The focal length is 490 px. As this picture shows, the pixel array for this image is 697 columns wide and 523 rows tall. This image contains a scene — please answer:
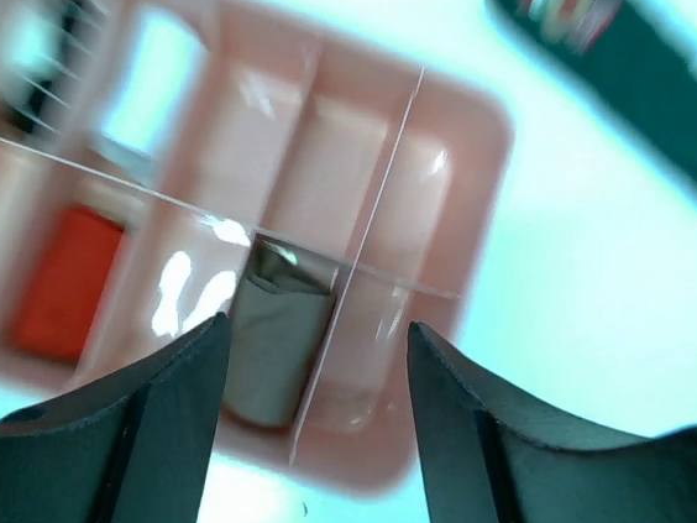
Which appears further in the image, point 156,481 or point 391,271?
point 391,271

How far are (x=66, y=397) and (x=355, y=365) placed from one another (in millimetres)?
264

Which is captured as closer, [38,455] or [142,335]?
[38,455]

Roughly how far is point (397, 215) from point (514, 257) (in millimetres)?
94

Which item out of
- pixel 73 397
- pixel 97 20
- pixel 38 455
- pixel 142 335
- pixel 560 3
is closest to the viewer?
pixel 38 455

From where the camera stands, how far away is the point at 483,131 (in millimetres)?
296

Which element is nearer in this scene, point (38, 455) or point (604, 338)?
point (38, 455)

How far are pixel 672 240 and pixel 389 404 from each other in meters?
0.260

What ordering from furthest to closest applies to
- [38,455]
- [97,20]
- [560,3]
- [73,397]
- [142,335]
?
[560,3] > [142,335] > [97,20] > [73,397] > [38,455]

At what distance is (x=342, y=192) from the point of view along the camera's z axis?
0.344m

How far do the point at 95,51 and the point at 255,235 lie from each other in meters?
0.134

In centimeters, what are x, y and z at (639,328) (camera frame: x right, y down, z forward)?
(22.3, 5.1, 37.3)

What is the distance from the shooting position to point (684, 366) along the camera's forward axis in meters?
0.376

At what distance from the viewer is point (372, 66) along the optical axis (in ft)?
0.918

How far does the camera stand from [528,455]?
2.28 inches

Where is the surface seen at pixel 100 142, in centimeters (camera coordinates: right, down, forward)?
(-14.2, -6.8, 27.3)

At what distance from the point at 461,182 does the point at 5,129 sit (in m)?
0.277

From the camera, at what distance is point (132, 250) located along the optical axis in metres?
0.264

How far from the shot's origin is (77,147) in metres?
0.264

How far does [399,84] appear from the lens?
28.8cm

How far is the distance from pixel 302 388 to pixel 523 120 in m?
0.257

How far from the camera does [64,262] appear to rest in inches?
10.73

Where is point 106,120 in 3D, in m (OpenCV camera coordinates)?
(-0.138, -0.081, 0.274)
